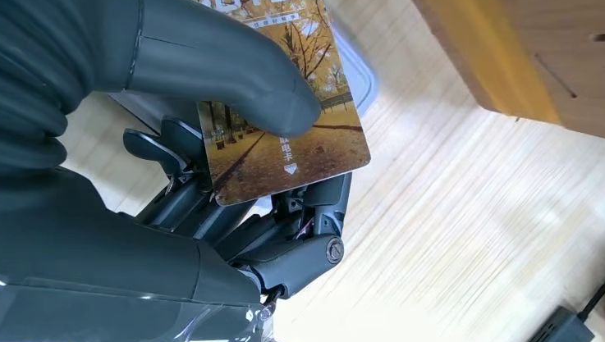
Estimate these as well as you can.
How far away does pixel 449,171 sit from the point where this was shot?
247 millimeters

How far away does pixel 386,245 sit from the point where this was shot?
247 millimeters

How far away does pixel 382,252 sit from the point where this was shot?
248 millimeters

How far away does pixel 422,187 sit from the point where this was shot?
243 millimeters

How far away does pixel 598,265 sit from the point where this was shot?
326 millimeters

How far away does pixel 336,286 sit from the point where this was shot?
244 millimeters

